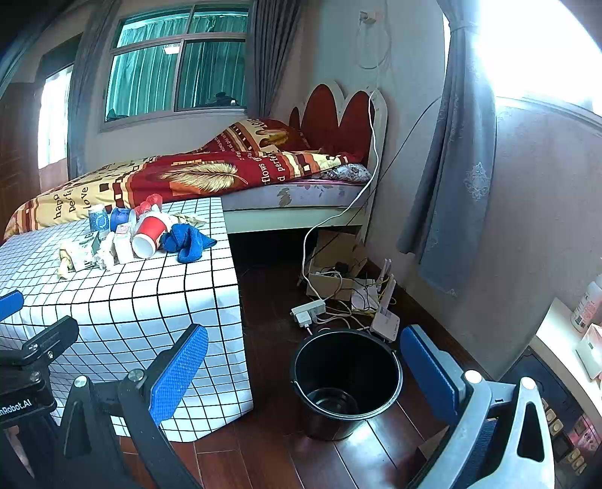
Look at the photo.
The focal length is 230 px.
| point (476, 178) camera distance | 17.5 inches. |
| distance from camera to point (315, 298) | 39.6 inches. |
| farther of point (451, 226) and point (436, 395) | Point (451, 226). |
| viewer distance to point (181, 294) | 12.1 inches. |
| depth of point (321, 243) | 46.0 inches. |
